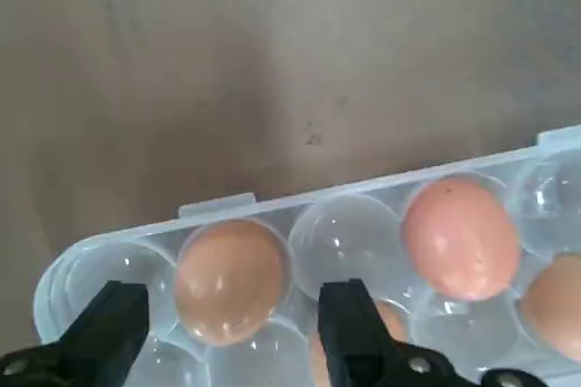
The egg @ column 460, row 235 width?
4.1 cm, roughly.
